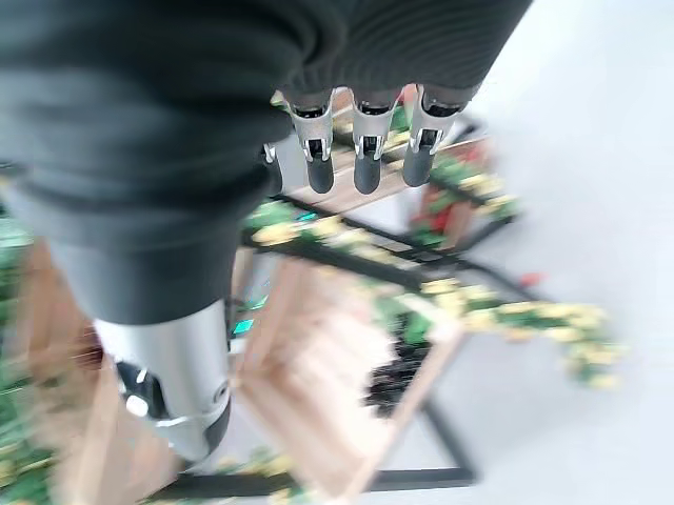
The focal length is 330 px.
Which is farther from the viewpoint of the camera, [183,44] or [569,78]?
[569,78]

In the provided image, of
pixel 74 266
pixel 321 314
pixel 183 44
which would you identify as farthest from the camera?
pixel 321 314

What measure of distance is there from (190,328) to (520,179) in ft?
3.659

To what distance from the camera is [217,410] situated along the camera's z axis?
4.25 inches

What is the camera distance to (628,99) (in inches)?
32.59

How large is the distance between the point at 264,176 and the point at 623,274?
3.422 ft

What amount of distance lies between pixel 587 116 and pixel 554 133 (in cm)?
7.8

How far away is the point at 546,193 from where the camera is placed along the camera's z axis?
92.9cm

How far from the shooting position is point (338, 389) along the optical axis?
0.698 meters

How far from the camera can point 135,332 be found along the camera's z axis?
0.078 meters

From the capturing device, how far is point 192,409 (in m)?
0.101

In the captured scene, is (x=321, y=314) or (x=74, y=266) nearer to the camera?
(x=74, y=266)

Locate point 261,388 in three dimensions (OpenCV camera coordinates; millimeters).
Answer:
(-138, 279, 772)

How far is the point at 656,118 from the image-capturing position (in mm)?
787

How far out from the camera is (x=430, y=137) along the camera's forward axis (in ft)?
0.503

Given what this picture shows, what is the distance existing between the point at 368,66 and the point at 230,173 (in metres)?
0.040

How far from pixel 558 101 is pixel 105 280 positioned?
3.962 ft

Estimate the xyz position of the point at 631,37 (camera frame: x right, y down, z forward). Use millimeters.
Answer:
(794, -593, 830)

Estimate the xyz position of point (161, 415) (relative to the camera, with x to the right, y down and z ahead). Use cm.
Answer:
(-4.7, 4.3, 9.9)

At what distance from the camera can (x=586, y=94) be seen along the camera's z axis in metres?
0.888

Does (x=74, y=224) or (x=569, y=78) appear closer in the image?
(x=74, y=224)

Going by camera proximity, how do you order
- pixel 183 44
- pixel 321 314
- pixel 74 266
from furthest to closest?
pixel 321 314 > pixel 74 266 > pixel 183 44

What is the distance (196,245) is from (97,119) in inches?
1.07
